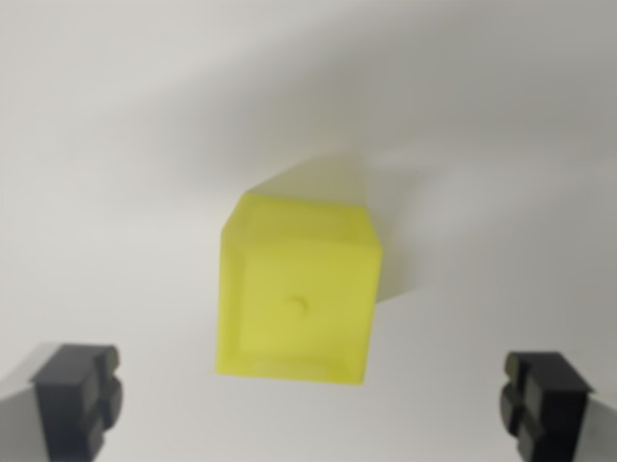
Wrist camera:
<question>Camera distance of pixel (542, 75)?</question>
<answer>Approximately 200 mm</answer>
<question>Estimate the camera's range to pixel (322, 155).</question>
<answer>Approximately 208 mm</answer>
<question>Length of the straight line joining pixel (207, 319) and pixel (519, 326)?</question>
<answer>Approximately 146 mm</answer>
<question>Compare pixel (338, 79) with pixel (519, 326): which one is closer to the camera?</question>
<answer>Pixel (338, 79)</answer>
<question>What distance is there between pixel (486, 304) and pixel (338, 79)?</question>
<answer>Approximately 122 mm</answer>
